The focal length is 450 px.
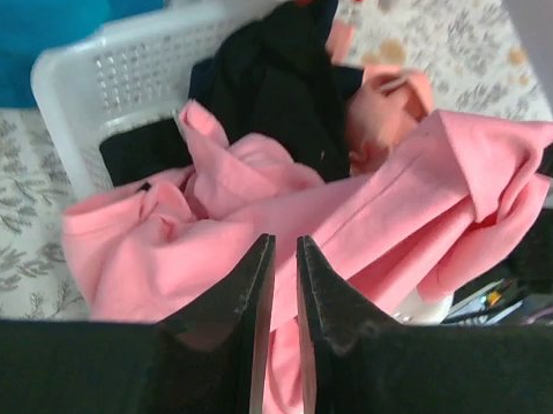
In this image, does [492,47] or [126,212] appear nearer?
[126,212]

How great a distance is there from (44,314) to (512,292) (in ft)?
1.775

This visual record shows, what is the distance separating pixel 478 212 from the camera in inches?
8.24

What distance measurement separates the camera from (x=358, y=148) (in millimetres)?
367

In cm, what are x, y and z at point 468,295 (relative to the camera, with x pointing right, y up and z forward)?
(23.2, -10.8, 53.8)

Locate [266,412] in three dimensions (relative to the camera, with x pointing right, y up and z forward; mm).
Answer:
(-7, -149, 329)

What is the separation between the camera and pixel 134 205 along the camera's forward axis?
0.316 meters

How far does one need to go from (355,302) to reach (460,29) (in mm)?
662

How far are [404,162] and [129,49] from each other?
0.870 feet

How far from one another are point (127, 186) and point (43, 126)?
0.132m

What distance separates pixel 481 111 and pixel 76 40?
59.0cm

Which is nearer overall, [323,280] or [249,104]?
[323,280]

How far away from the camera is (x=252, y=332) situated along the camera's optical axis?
0.266ft

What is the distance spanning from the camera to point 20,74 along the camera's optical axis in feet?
1.387

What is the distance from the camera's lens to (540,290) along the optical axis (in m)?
0.460

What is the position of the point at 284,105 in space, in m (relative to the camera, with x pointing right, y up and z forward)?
(0.007, 0.084, 0.368)

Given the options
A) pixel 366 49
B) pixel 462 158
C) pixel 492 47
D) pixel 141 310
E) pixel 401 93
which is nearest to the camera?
pixel 462 158

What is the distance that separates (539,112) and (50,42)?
70.5 centimetres

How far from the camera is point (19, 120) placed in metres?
0.422

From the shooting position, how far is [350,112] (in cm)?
37.1

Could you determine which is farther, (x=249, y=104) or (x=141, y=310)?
(x=249, y=104)

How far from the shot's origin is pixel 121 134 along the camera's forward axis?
42.4cm

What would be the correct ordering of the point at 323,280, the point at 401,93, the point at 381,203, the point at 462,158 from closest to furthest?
1. the point at 323,280
2. the point at 462,158
3. the point at 381,203
4. the point at 401,93
